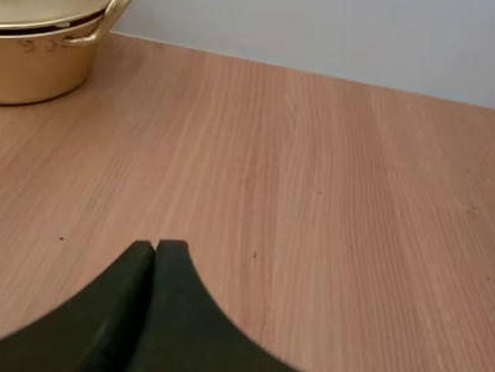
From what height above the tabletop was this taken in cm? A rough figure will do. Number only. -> 22
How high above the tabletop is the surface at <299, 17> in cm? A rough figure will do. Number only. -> 5
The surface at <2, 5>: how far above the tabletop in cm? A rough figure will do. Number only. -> 7
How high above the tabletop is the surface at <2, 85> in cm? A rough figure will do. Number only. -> 2
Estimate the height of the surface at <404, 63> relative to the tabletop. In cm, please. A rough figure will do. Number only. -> 3
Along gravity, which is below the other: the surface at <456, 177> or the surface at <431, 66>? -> surface at <456, 177>
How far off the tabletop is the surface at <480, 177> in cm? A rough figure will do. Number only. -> 0
